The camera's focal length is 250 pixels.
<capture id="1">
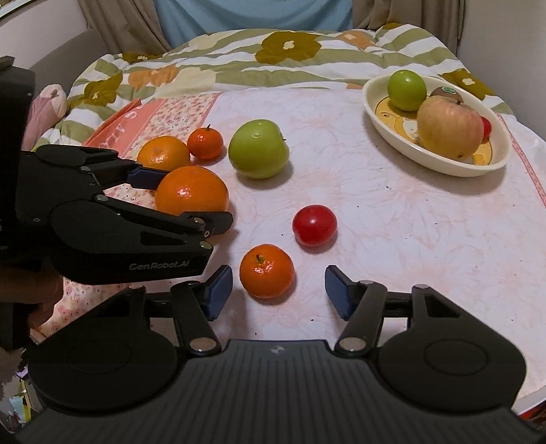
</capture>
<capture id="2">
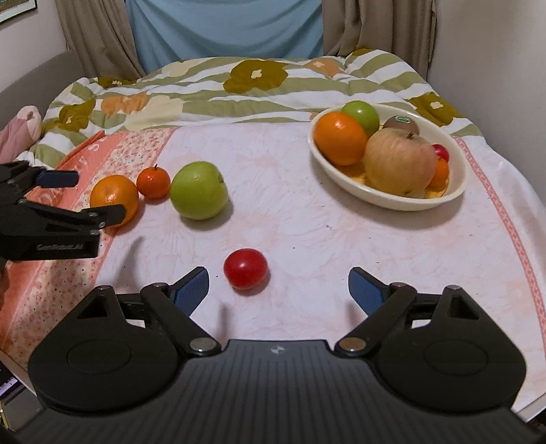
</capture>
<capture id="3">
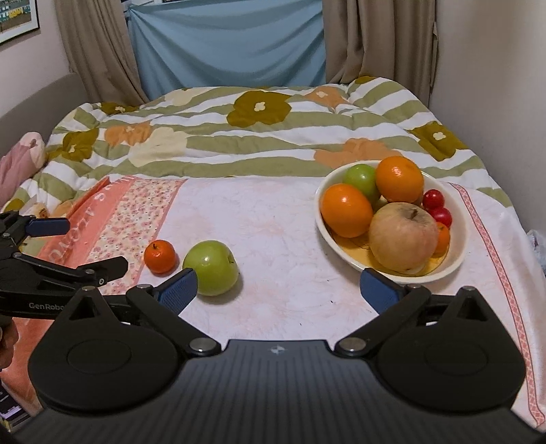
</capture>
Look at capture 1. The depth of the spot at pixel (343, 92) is 0.327m.
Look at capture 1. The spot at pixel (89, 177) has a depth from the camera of 0.128m.
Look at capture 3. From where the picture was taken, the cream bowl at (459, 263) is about 0.212m away.
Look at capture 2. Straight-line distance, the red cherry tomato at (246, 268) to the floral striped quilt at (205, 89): 0.910m.
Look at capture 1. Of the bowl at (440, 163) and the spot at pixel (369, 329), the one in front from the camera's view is the spot at pixel (369, 329).
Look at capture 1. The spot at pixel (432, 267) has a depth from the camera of 0.170m.
